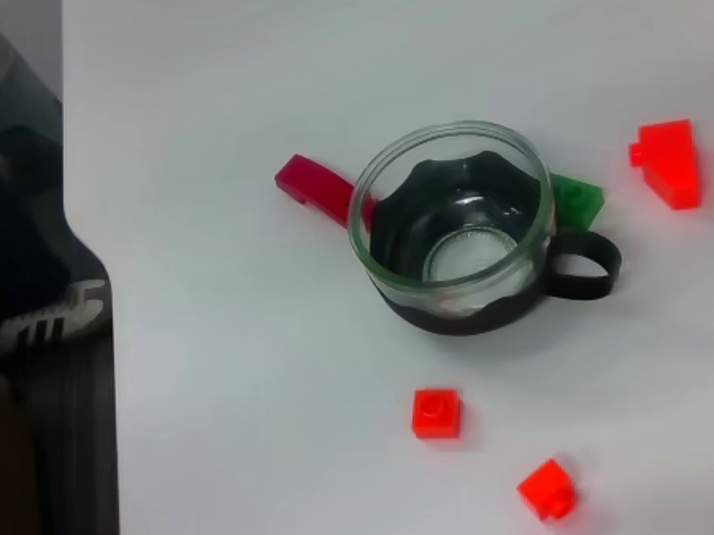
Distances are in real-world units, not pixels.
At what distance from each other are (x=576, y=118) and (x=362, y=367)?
0.141 meters

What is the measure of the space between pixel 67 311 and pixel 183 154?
987mm

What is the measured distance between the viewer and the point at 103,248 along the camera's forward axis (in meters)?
0.457

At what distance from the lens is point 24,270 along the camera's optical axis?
1.414 metres

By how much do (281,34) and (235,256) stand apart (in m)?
0.137

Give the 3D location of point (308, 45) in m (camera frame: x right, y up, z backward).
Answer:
(-0.025, 0.113, -0.488)

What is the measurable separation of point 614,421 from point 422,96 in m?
0.182

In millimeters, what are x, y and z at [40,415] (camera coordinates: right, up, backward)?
(-446, -208, -1358)

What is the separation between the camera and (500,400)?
351mm

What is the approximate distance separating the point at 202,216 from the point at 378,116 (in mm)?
94

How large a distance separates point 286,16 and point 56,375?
101.4 cm

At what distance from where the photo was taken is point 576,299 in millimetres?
358

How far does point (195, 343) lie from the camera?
1.341 feet

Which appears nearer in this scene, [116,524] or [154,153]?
[154,153]

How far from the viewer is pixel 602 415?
1.103ft

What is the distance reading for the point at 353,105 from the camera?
17.92 inches

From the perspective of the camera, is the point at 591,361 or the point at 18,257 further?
the point at 18,257

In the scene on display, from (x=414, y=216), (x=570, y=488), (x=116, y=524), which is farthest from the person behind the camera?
(x=116, y=524)

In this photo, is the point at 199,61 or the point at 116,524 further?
the point at 116,524

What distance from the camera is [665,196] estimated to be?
370 millimetres

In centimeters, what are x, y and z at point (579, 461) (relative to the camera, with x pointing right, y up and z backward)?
(7.6, -6.6, -33.0)

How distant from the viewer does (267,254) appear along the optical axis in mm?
423

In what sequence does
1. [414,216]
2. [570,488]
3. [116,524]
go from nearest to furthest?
1. [570,488]
2. [414,216]
3. [116,524]
